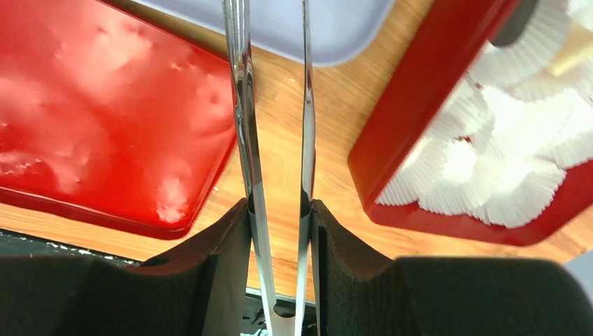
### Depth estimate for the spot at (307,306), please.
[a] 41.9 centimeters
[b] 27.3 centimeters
a

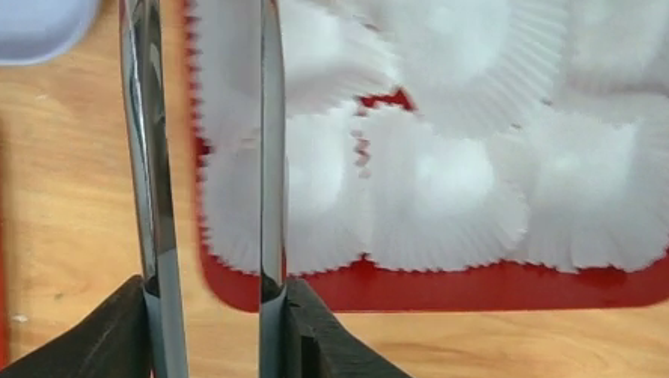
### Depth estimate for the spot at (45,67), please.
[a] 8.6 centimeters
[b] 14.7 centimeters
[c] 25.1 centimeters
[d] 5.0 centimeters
c

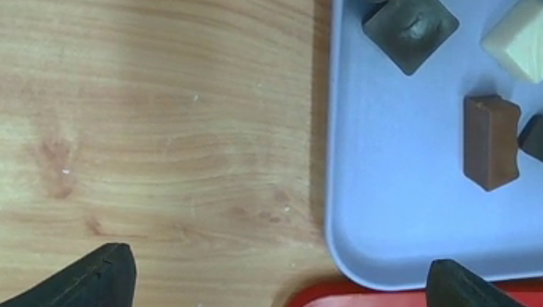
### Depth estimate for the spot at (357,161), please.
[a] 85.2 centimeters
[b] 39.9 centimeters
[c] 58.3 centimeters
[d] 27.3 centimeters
d

